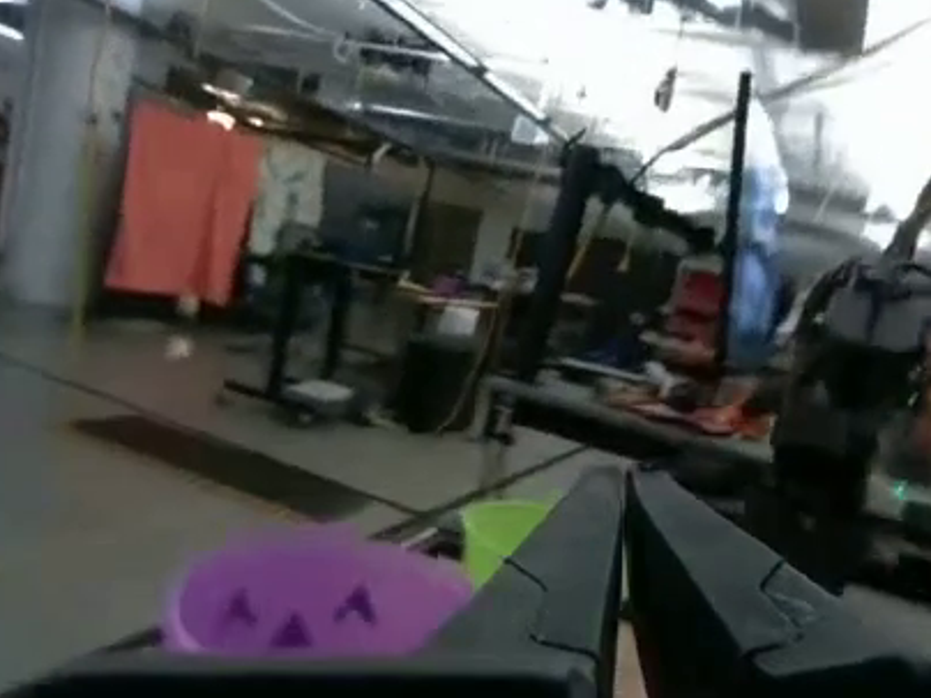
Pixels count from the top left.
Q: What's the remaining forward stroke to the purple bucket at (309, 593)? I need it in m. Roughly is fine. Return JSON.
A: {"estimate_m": 0.29}
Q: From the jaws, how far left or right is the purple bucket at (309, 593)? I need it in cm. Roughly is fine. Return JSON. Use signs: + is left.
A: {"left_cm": 16}
